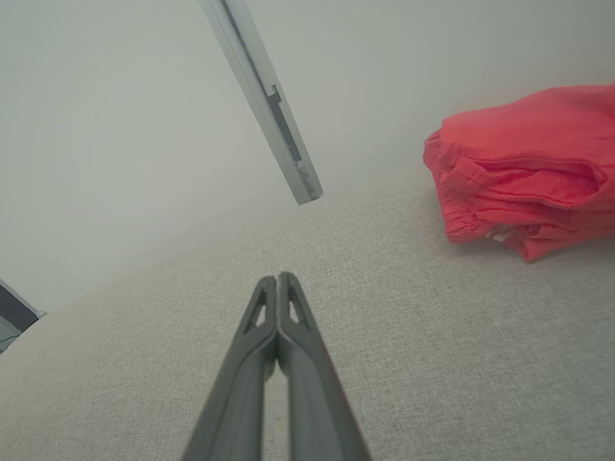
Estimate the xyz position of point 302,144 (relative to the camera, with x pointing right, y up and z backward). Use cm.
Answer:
(-1.5, 19.1, -72.6)

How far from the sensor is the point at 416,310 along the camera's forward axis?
0.735ft

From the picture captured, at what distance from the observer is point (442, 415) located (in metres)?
0.166

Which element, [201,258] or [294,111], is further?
[294,111]

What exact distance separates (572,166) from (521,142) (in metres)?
0.037

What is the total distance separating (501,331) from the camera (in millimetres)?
192

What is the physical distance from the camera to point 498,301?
8.18 inches

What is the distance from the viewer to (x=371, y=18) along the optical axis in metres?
0.610

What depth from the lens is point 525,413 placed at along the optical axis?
6.11 inches

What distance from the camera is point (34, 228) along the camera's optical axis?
0.805m

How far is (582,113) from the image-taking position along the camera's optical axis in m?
0.244

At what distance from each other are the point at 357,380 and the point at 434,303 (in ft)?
0.249

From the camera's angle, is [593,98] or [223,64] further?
[223,64]

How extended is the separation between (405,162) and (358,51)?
249mm

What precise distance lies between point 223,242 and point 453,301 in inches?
12.96

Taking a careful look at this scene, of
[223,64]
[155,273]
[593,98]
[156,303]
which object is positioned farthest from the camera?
[223,64]

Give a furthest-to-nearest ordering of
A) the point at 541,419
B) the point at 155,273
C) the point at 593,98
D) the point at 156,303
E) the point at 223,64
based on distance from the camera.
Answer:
1. the point at 223,64
2. the point at 155,273
3. the point at 156,303
4. the point at 593,98
5. the point at 541,419

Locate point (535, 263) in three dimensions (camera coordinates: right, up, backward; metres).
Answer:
(0.151, -0.022, -0.222)

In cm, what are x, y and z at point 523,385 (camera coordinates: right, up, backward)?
(11.1, -8.0, -16.5)

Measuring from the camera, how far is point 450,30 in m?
0.621

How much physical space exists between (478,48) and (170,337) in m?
0.718

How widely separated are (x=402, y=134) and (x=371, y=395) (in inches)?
24.84

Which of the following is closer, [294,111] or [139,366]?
[139,366]
